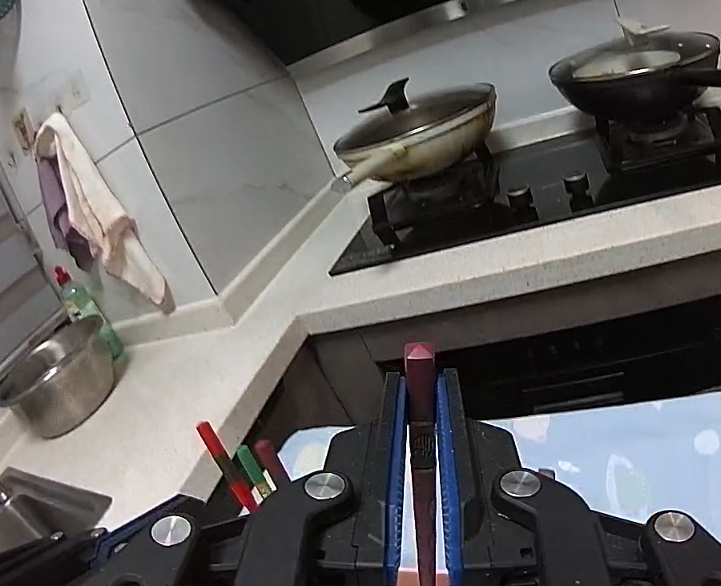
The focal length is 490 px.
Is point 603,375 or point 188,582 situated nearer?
point 188,582

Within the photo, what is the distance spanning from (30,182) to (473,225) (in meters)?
0.890

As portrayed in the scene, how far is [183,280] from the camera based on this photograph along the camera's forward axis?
0.832m

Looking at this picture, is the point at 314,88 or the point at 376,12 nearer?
the point at 376,12

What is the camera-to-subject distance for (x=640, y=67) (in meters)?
0.637

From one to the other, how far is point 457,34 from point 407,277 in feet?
2.112

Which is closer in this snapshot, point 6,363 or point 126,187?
point 126,187

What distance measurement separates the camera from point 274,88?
3.591 feet

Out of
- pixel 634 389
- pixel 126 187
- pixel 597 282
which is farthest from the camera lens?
pixel 126 187

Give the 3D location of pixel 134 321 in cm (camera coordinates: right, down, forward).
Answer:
(-45.7, 6.2, 93.1)

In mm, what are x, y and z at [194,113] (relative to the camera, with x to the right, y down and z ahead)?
(-313, -322, 836)

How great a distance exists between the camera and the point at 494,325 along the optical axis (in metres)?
0.684

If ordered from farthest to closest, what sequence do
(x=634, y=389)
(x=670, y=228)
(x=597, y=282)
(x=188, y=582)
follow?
(x=634, y=389) > (x=597, y=282) > (x=670, y=228) > (x=188, y=582)

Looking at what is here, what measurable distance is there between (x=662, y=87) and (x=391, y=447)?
757 millimetres

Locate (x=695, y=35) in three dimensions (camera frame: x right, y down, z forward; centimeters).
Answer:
(57.4, -44.9, 63.4)

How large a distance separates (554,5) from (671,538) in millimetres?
1131

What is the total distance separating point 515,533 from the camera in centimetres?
7.0

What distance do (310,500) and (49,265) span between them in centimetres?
112.7

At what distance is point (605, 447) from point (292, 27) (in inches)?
39.98

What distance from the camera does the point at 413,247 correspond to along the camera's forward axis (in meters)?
0.796

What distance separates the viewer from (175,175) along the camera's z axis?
0.781 meters

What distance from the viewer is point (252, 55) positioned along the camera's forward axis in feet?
3.376

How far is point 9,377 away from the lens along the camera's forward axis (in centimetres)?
78.5
